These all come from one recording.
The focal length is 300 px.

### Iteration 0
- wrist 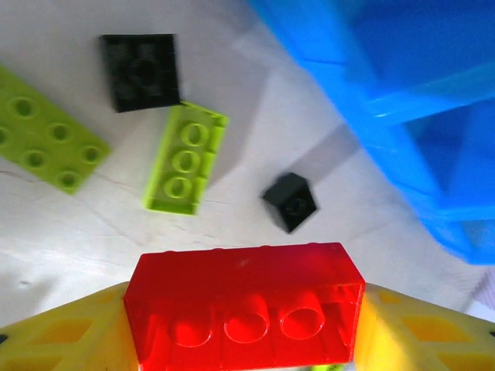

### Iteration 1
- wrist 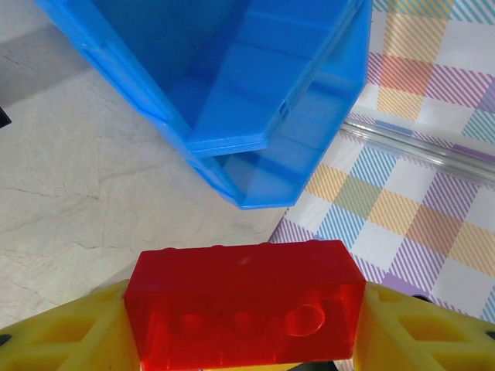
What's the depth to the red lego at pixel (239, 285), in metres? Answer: 0.081 m.
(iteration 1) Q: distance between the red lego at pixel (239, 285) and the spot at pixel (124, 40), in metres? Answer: 0.223 m.
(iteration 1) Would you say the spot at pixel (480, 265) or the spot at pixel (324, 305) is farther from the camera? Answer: The spot at pixel (480, 265).
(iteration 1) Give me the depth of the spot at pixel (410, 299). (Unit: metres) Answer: 0.077 m.
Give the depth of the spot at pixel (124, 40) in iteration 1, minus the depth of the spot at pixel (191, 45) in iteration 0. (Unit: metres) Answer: 0.067 m.
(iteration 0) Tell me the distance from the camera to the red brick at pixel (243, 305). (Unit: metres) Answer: 0.080 m.
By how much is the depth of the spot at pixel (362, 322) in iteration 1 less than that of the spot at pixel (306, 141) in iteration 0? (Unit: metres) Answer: 0.146 m.
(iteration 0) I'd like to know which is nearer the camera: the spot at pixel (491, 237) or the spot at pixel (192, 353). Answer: The spot at pixel (192, 353).
